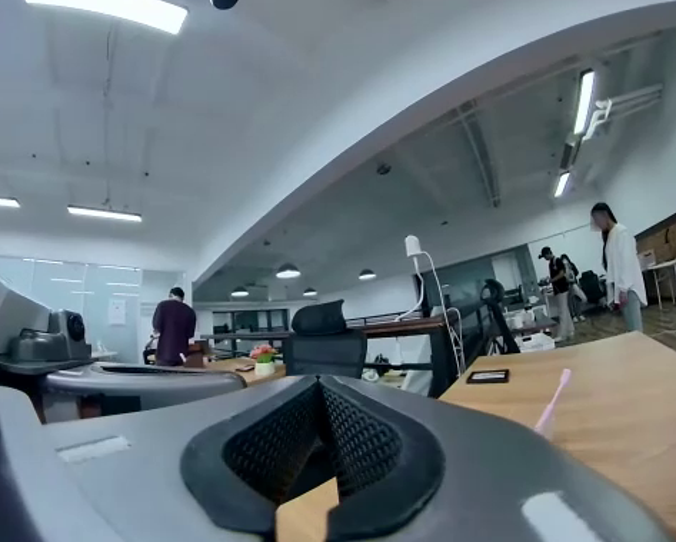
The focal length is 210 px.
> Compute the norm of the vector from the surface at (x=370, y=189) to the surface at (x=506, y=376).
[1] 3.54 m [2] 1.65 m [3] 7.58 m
[1]
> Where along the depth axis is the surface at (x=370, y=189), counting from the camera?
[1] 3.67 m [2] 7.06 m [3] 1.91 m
[1]
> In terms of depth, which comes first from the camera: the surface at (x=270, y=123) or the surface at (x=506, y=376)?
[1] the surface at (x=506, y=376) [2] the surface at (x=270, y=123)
[1]
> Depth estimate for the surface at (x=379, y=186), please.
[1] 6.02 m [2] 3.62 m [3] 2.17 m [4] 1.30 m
[2]
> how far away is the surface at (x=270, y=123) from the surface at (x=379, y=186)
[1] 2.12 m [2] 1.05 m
[1]
